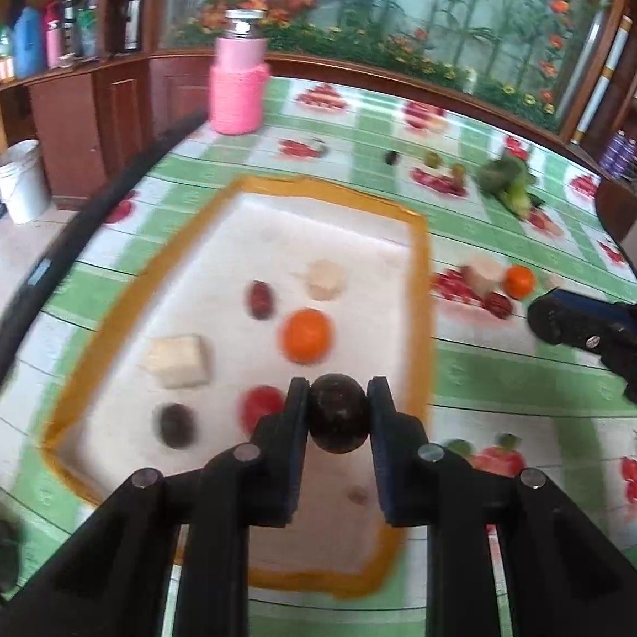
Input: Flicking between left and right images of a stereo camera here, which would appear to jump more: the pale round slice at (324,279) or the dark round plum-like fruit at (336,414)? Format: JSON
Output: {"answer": "the dark round plum-like fruit"}
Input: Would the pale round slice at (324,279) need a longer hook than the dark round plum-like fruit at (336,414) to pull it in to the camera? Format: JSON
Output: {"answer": "yes"}
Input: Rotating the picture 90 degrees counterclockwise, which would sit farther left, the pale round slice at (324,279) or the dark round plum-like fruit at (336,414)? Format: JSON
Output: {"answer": "the pale round slice"}
